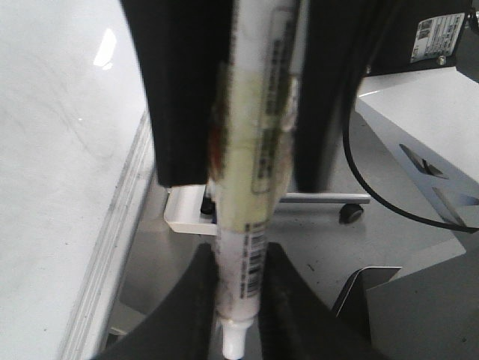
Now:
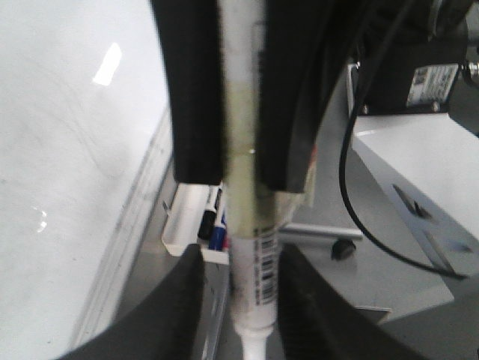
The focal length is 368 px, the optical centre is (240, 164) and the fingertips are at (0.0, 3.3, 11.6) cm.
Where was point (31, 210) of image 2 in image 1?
[15, 197]
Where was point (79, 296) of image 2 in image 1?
[75, 280]
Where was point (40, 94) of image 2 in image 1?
[19, 78]
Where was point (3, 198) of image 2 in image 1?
out of view
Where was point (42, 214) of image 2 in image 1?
[27, 201]
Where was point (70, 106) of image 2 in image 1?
[53, 88]
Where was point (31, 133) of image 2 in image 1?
[11, 118]
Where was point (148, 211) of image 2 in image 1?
[143, 189]
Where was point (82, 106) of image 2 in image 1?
[66, 87]
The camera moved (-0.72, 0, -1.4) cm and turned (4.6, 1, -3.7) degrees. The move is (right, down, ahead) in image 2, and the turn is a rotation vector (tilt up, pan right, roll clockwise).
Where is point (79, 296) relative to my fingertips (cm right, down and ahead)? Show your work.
In image 1: (75, 280)
Lens distortion: small
With the camera's turn undone = (75, 280) rotated by (-4.6, -1, 3.7) degrees = (54, 303)
Shift in x = 54 - 79 = -25 px
Pixels from centre = 54 - 240 = -186 px
Depth = (focal length · move right - pixels from centre · move ahead) / shift = (368 · (-0.72) - (-186) · (-1.4)) / (-25) = (-264.96 - 260.4) / (-25) = -525.36 / (-25) = 21.0 cm
Right of the camera ≈ -9.0 cm
Down from the camera ≈ 7.4 cm
Offset = (right, down, depth) - fingertips = (-9.0, 7.4, 21.0) - (0.0, 3.3, 11.6) = (-9.0, 4.1, 9.4) cm
Is that point where the fingertips would close? no
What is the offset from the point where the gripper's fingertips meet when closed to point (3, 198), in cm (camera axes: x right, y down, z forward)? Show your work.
In image 1: out of view, so can't triangulate
Depth by eye ≈ 21.0 cm
Right of the camera ≈ -13.3 cm
Down from the camera ≈ 1.9 cm
Offset = (right, down, depth) - fingertips = (-13.3, 1.9, 21.0) - (0.0, 3.3, 11.6) = (-13.3, -1.4, 9.4) cm
Is that point where the fingertips would close? no
